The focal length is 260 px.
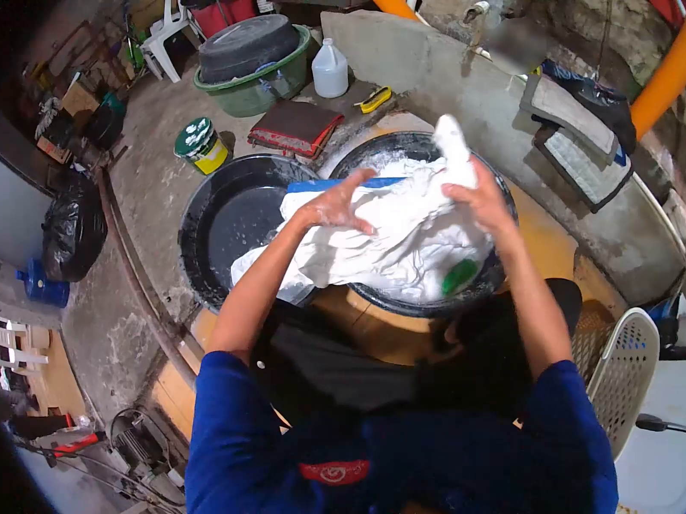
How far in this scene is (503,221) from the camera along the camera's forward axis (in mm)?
316

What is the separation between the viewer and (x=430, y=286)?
26.28 inches

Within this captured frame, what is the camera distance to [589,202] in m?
0.553

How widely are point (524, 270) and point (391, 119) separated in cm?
90.4

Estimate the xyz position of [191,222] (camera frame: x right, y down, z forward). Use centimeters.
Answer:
(-48.4, -10.6, 73.5)

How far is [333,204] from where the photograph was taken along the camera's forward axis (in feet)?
1.293

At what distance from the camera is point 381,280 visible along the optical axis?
0.608 m

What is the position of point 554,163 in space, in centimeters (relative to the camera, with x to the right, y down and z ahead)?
(63.4, -29.0, 56.8)

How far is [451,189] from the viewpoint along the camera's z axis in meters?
0.335

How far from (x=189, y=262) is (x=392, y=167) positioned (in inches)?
27.10

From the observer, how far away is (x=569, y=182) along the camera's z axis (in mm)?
571

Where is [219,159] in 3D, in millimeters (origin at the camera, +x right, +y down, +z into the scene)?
(-475, -360, 867)

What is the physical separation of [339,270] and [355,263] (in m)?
0.040

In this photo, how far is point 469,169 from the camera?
338mm

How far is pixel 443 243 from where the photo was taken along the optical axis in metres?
0.612

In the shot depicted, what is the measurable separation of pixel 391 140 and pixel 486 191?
1.500 ft

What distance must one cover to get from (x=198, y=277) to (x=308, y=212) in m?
0.540
